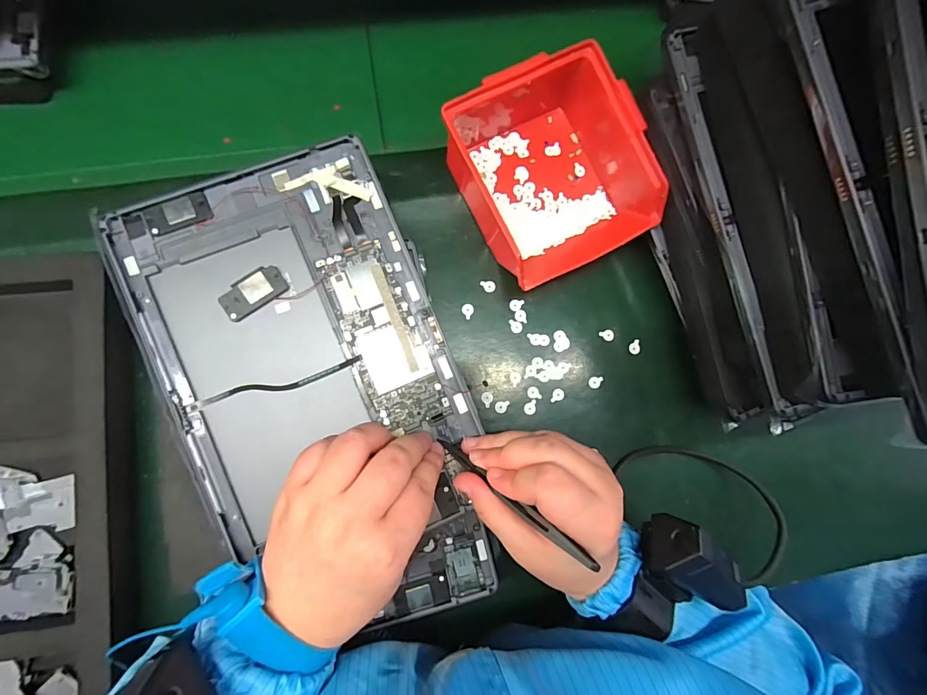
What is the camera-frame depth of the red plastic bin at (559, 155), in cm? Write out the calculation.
Edges: (506, 68), (599, 258)
Actual span across the line of sight ≈ 15.7 cm
Span in pixels = √((599 - 506)² + (258 - 68)²) = 212 px
Focal length ≈ 410 px
Depth = focal length · actual span / span in pixels = 410 · 15.7 / 212 = 30.4 cm
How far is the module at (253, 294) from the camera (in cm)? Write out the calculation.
Edges: (223, 310), (281, 273)
Actual span across the line of sight ≈ 4.4 cm
Span in pixels = √((281 - 223)² + (310 - 273)²) = 69 px
Depth = focal length · actual span / span in pixels = 410 · 4.4 / 69 = 26.1 cm
